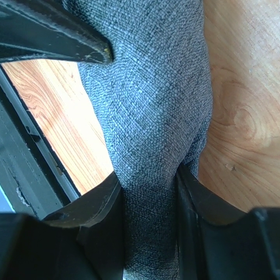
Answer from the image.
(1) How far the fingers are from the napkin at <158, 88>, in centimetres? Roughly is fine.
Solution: Approx. 7 centimetres.
